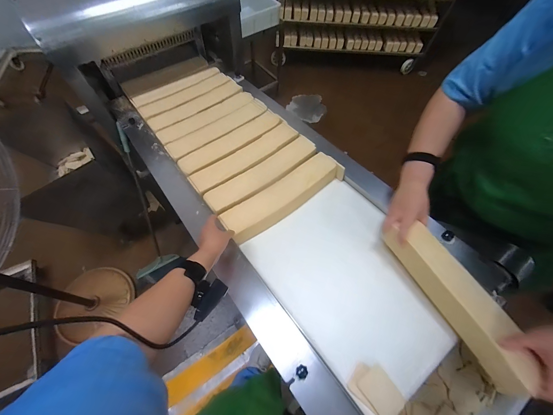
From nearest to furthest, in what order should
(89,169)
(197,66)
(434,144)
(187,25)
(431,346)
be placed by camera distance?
(431,346), (434,144), (187,25), (197,66), (89,169)

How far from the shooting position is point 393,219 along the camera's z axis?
56.1 centimetres

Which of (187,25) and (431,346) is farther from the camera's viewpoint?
(187,25)

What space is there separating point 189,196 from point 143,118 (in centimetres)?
39.9

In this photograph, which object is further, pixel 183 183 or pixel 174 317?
pixel 183 183

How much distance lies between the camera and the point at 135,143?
92.8 centimetres

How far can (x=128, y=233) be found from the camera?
167.7cm

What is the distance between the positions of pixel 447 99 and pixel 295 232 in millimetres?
475

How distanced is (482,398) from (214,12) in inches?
63.43

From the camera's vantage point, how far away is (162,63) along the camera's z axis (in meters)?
1.093

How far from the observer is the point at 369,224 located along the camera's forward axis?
668 millimetres

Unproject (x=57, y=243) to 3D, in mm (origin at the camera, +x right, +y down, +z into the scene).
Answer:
(-1296, 211, 1467)

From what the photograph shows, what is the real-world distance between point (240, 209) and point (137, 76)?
2.854 feet

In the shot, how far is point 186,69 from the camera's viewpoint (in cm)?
117.6

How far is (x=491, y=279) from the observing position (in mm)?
596

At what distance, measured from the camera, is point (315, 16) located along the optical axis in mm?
2308

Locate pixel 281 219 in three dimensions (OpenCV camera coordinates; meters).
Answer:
(0.014, 0.034, 0.692)

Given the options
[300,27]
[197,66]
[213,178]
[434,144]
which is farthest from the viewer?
[300,27]

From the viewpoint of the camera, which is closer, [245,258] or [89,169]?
[245,258]

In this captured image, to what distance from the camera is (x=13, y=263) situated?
53.79 inches

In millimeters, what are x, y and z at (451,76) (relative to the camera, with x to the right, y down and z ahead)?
(391, -293, 554)

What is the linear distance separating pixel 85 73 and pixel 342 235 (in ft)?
4.001

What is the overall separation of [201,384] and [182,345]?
0.920ft
